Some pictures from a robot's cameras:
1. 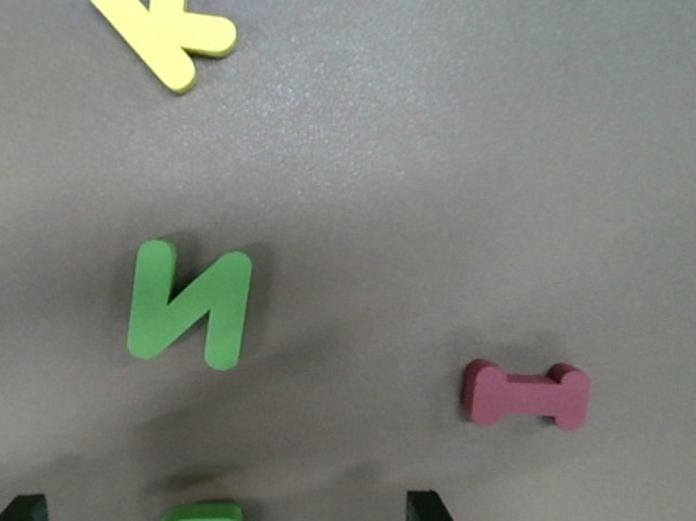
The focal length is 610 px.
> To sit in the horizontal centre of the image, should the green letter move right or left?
right
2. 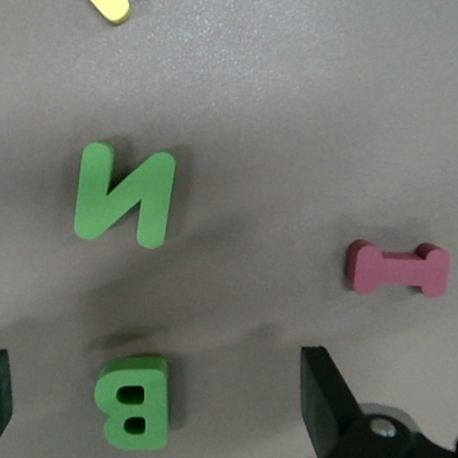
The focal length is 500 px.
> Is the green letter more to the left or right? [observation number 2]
left
